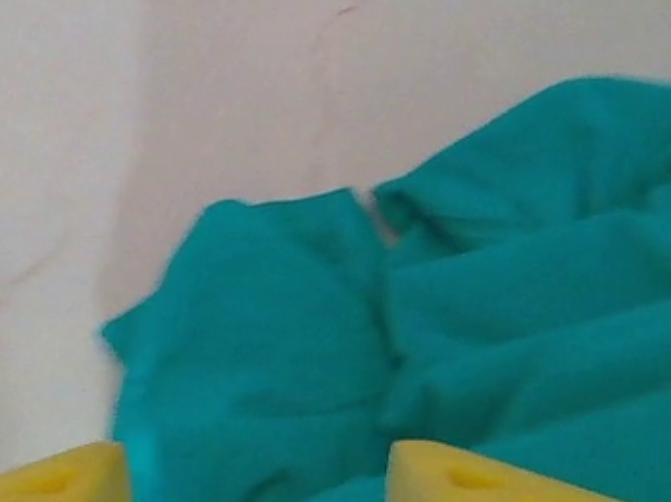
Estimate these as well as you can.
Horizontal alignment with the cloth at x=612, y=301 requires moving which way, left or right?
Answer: right
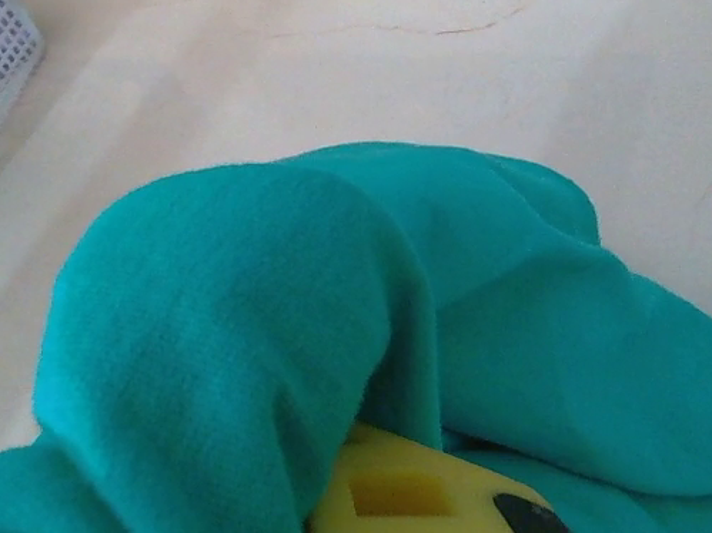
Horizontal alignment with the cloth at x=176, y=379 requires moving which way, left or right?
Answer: left
